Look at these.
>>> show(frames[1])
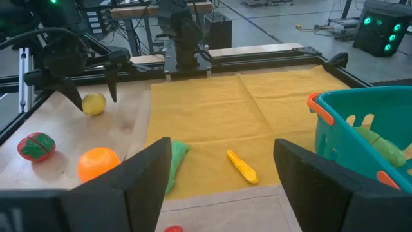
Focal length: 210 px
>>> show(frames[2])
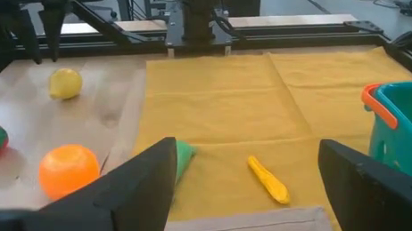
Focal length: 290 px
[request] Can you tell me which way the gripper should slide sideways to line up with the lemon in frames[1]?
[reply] left
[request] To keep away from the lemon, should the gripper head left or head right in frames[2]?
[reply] right
